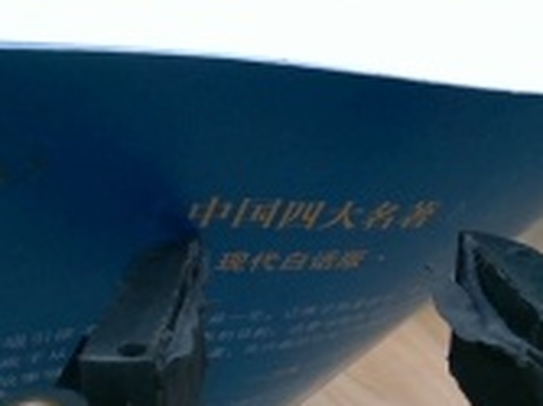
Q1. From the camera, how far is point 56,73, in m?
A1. About 0.089 m from the camera.

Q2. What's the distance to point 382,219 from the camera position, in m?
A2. Its depth is about 0.143 m.

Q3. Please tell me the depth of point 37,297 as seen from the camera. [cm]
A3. Maybe 11.9 cm.

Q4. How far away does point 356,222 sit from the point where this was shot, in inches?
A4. It's roughly 5.6 in from the lens.

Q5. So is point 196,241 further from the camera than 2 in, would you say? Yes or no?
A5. yes

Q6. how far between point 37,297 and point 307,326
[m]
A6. 0.071 m

